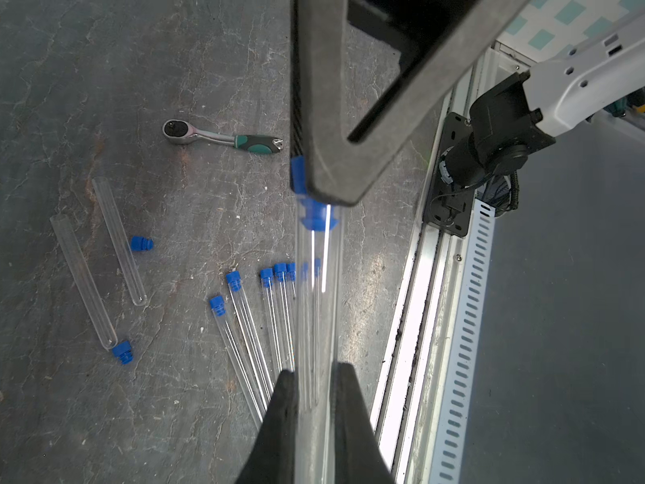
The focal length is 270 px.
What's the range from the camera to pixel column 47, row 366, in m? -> 0.266 metres
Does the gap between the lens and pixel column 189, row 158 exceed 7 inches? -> yes
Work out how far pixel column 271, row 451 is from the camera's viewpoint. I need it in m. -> 0.064 metres
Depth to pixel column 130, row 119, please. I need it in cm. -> 33.9 centimetres
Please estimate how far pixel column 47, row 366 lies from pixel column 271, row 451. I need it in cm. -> 34.3 centimetres
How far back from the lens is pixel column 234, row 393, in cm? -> 30.1 centimetres
